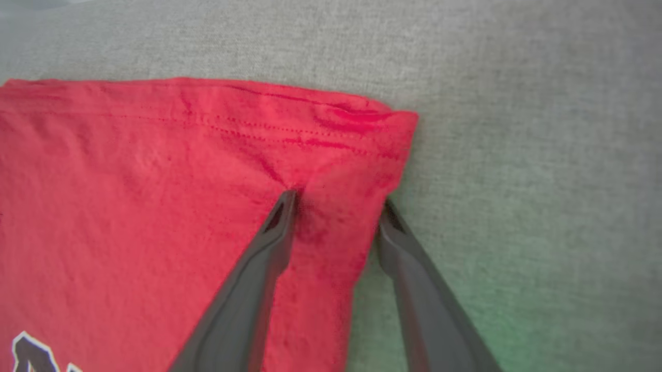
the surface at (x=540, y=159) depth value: 0.09 m
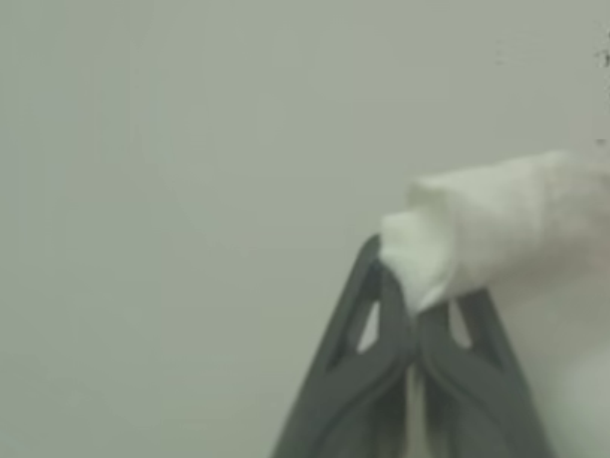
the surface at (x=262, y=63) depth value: 0.33 m
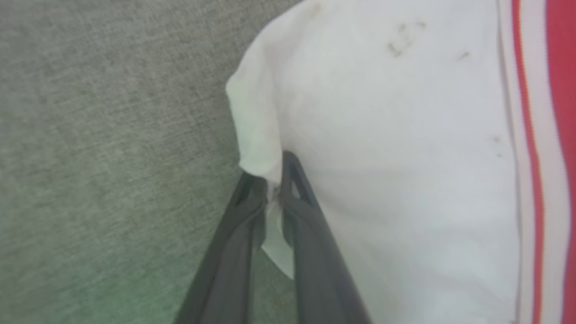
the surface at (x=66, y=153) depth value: 0.08 m
